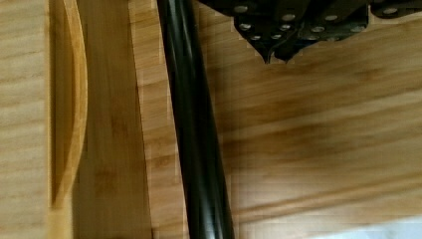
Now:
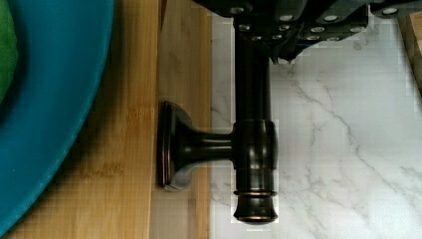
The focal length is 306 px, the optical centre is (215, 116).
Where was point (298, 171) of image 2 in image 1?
out of view
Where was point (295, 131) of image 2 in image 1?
out of view
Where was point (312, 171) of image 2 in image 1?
out of view
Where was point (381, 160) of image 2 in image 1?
out of view
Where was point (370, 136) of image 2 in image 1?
out of view
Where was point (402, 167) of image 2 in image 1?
out of view
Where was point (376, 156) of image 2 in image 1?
out of view
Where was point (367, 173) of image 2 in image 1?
out of view
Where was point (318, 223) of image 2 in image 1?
out of view
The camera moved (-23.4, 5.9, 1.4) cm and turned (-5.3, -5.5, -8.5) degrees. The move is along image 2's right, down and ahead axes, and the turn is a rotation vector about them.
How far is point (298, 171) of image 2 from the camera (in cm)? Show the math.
In image 1: out of view, so can't triangulate
Depth ≈ 22.9 cm
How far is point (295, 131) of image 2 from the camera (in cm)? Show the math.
In image 1: out of view, so can't triangulate
Depth ≈ 23.3 cm
